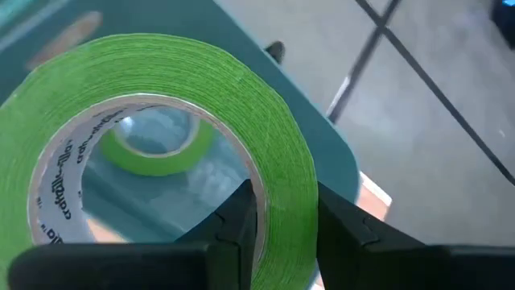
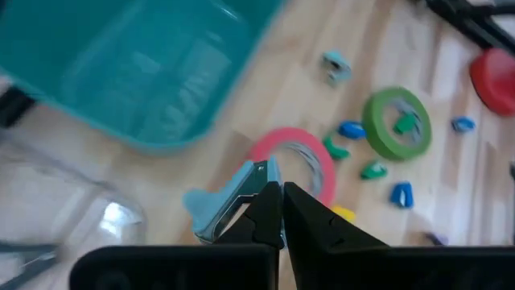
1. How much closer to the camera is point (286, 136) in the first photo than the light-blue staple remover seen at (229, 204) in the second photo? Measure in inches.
1.4 inches.
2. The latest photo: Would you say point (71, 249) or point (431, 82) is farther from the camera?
Point (431, 82).
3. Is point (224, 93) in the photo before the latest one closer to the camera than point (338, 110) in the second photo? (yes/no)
Yes.
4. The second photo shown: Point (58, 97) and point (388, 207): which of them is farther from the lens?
Point (388, 207).
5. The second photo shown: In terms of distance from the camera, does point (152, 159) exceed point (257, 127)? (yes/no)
No.
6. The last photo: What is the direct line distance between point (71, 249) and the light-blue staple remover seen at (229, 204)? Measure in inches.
8.4 inches.
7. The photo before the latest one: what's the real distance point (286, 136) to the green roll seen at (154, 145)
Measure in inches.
8.9 inches.
